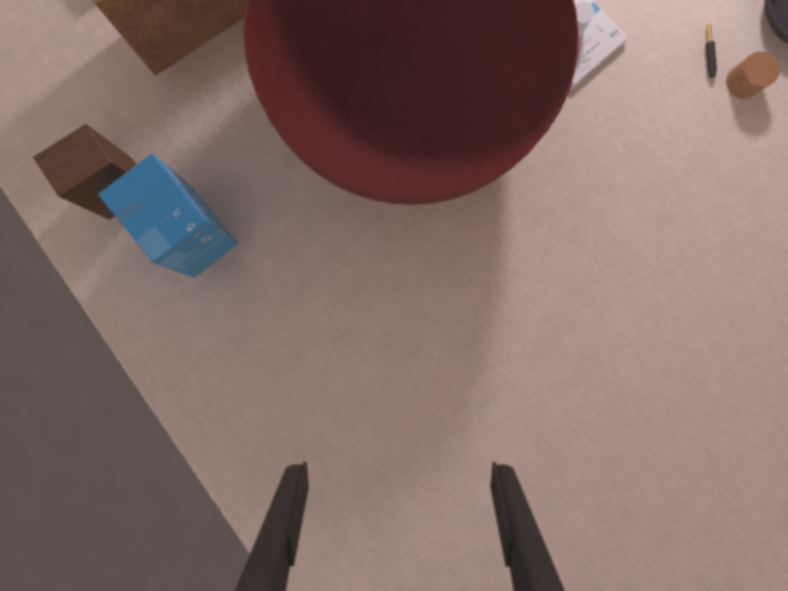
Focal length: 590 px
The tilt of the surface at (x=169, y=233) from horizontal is 0 degrees.
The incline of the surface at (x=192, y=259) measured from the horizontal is 90 degrees.
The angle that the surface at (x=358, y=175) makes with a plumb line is 42 degrees.
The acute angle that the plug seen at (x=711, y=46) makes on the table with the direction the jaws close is 88 degrees.
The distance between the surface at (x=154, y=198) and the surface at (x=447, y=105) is 267 mm.
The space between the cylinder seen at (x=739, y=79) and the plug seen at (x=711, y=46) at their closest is 12 mm.
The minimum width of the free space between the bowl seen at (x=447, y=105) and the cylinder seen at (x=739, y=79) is 189 mm.
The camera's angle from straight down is 5 degrees.
